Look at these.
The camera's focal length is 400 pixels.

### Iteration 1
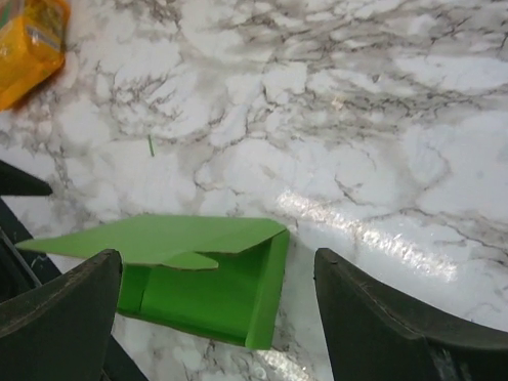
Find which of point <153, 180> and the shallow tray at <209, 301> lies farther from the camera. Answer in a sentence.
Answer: Between point <153, 180> and the shallow tray at <209, 301>, the more distant from the lens is point <153, 180>.
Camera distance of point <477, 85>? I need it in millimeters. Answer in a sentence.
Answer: From the viewpoint of this photo, point <477, 85> is 251 mm away.

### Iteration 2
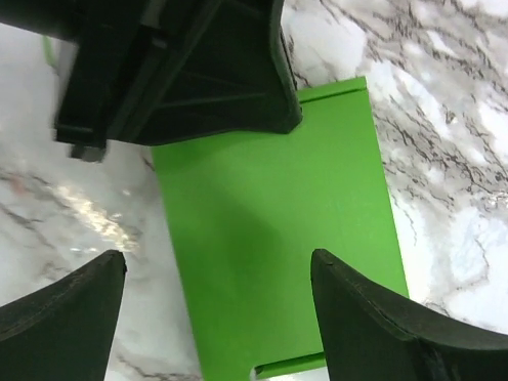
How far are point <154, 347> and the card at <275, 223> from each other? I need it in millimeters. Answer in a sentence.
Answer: The real-world distance between point <154, 347> and the card at <275, 223> is approximately 96 mm.

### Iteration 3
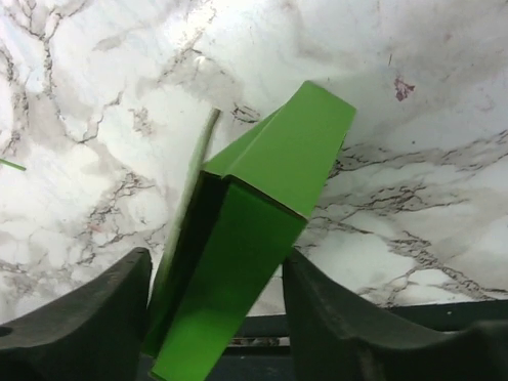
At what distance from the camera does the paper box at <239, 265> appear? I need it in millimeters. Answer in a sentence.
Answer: The estimated depth of the paper box at <239, 265> from the camera is 123 mm.
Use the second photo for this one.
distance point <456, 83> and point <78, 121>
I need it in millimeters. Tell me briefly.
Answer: The distance separating point <456, 83> and point <78, 121> is roughly 192 mm.
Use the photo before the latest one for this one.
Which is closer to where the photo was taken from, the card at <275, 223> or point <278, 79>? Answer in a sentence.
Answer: Of the two, the card at <275, 223> and point <278, 79>, the one nearest the camera is point <278, 79>.
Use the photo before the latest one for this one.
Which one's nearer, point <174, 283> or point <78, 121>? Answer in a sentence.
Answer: Comparing point <174, 283> and point <78, 121>, the smaller distance from the camera belongs to point <78, 121>.
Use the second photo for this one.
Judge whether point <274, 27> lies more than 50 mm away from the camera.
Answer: Yes
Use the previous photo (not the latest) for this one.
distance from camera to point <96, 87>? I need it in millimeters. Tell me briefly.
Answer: Along the camera's viewing axis, point <96, 87> is 101 mm out.
